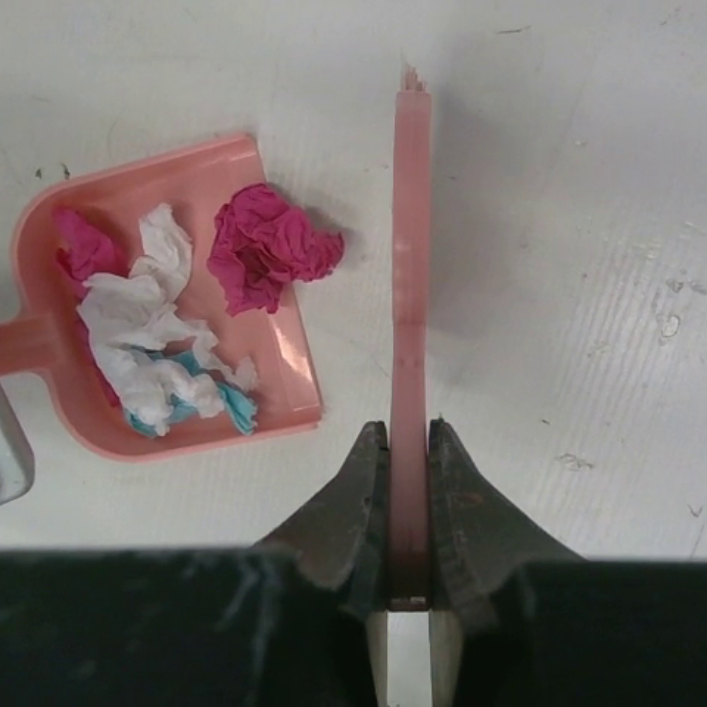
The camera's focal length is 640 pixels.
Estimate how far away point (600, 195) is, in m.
0.281
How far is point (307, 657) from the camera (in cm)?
3.9
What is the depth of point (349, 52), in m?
0.288
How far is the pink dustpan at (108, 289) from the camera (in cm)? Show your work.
Actual size: about 14.6 cm
Opposite edges: (79, 177), (152, 458)
Apparent size = sqrt((152 - 79)^2 + (458 - 177)^2) = 290 px
Distance from the camera = focal length * actual size / apparent size = 640 * 14.6 / 290 = 32.2 cm
